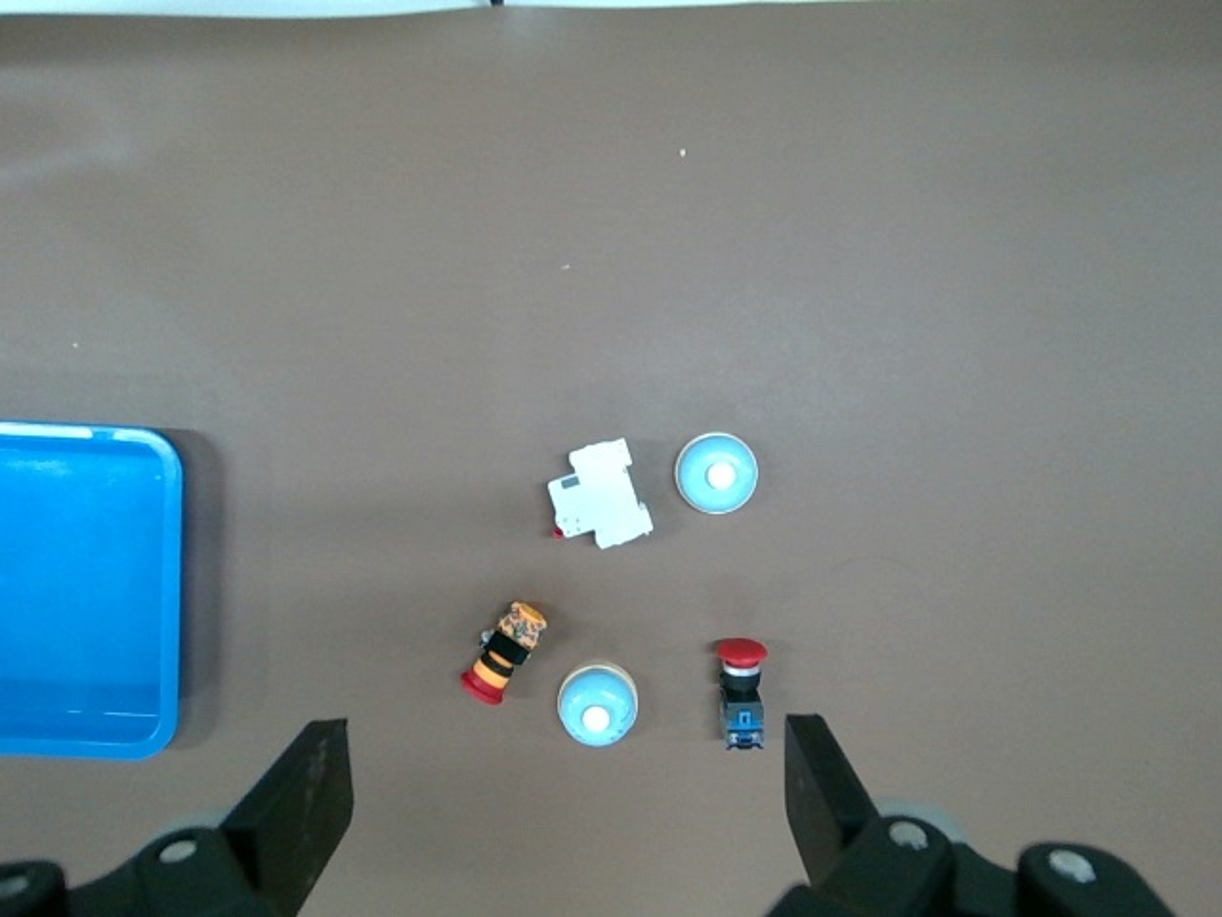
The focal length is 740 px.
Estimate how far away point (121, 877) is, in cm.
10.0
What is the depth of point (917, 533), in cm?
58.8
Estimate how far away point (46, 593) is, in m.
0.603
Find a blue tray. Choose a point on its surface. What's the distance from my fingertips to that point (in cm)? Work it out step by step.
Where the fingertips would meet: at (566, 730), depth ≈ 16.4 cm
Blue tray: at (90, 495), depth ≈ 59.9 cm
Ahead = object depth - fingertip depth = 59.9 - 16.4 = 43.5 cm
Right of the fingertips ≈ -41.9 cm
Down from the fingertips ≈ -3.2 cm
Distance = √(ahead² + right² + down²) = √(43.5² + (-41.9)² + (-3.2)²) = 60.5 cm
